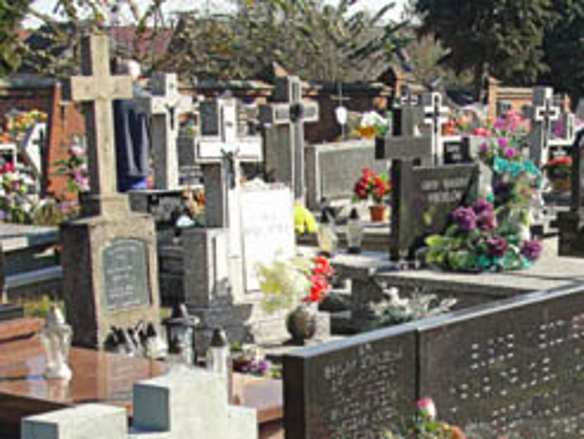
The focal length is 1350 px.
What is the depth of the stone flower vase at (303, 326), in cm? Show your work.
Endpoints: (303, 302), (303, 345)
Physical size ≈ 32.5 cm
Apparent size = 345 − 302 = 43 px
Depth = focal length × physical size / apparent size = 1350 × 32.5 / 43 = 1020.3 cm
